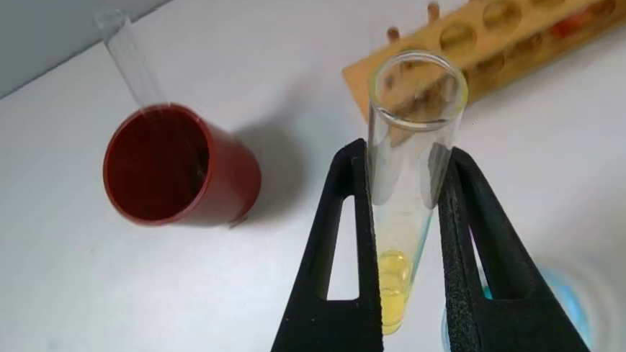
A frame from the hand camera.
So is the dark red opaque cup located at 177,165 further from the camera than 0.8 m, would you say?
1. Yes
2. No
2. No
I want to know how far point 292,34 is from the camera.
1. 1.165 m
2. 1.972 m
3. 0.407 m
4. 0.689 m
3. 0.407 m
What's the range from the camera to point 468,244?
1. 0.093 m
2. 0.023 m
3. 0.012 m
4. 0.047 m
1. 0.093 m
